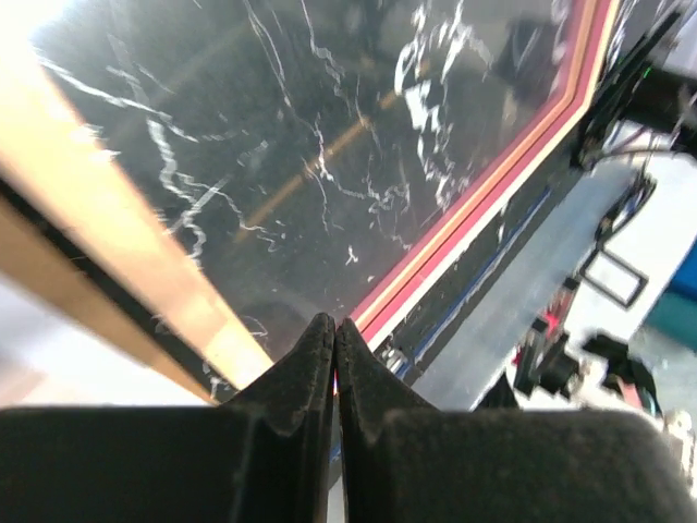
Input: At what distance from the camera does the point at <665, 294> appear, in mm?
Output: 2326 mm
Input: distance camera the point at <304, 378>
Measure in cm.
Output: 9.2 cm
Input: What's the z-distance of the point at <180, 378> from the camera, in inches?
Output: 7.7 in
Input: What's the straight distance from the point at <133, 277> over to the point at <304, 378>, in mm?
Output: 74 mm
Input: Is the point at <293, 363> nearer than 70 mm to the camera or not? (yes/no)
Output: no
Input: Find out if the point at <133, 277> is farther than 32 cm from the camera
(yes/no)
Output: no
